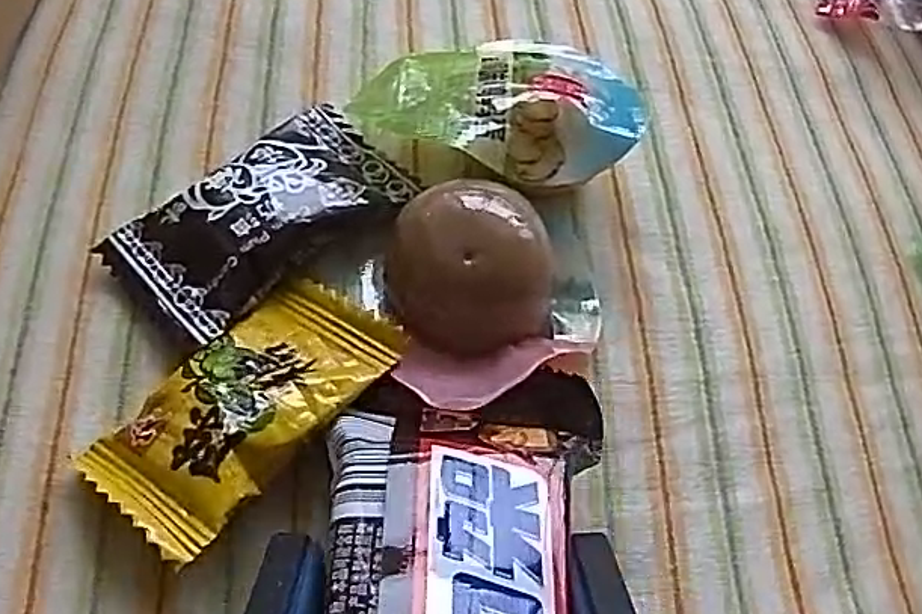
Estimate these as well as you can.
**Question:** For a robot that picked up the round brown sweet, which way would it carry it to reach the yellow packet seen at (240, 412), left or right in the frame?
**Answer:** Left.

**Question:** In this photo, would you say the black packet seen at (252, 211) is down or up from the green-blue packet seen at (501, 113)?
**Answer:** Down.

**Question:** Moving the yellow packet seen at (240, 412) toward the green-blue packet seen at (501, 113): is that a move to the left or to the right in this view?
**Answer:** Right.

